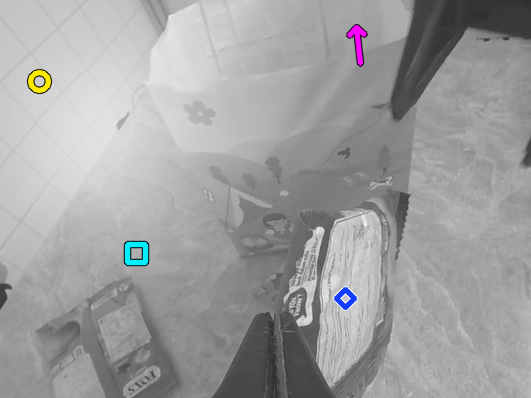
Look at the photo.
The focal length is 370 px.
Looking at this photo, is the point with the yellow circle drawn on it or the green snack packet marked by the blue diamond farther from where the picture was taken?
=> The point with the yellow circle drawn on it.
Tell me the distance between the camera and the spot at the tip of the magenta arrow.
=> 0.359 meters.
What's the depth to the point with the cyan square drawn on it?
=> 0.534 meters.
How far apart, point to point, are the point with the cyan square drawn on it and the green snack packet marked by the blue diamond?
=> 0.466 meters.
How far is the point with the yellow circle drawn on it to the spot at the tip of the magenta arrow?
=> 0.512 meters.
